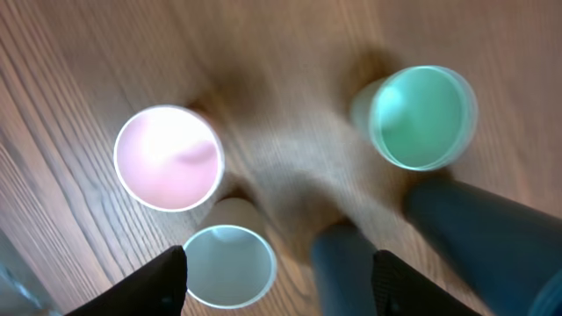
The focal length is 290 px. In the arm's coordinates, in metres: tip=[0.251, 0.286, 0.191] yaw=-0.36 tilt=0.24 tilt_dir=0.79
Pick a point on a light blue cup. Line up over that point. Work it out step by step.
Light blue cup: at (414, 110)
Going straight down, the gripper lands at: (261, 145)
Error right in the image: about 0.147 m
Error up in the image: about 0.038 m
Image right, in the arm's axes = (cos(yaw), sin(yaw)) = (cos(-0.36), sin(-0.36)) = (0.936, -0.352)
Image up, in the arm's axes = (-sin(yaw), cos(yaw)) = (0.352, 0.936)
Move = error right * image right + error up * image up = 0.147 * (0.936, -0.352) + 0.038 * (0.352, 0.936) = (0.151, -0.016) m
New position = tip + move = (0.251, 0.286) + (0.151, -0.016) = (0.402, 0.270) m
Distance to move = sqrt(0.151^2 + (-0.016)^2) = 0.152 m
Lined up to begin with (within 0.02 m)? 0.152 >= 0.02, so no
